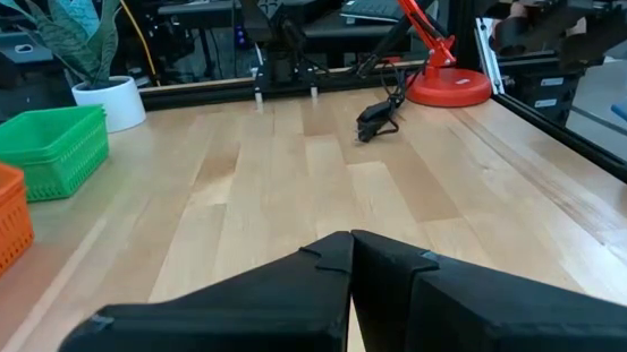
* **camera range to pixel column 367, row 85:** 0.79 m.
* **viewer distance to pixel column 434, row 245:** 0.34 m.
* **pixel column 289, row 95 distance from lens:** 0.76 m.
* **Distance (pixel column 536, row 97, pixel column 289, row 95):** 0.51 m.
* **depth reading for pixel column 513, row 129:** 0.57 m.
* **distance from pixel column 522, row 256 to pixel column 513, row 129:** 0.32 m.
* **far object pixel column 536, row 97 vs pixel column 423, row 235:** Pixel column 536, row 97.
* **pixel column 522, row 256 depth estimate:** 0.32 m.
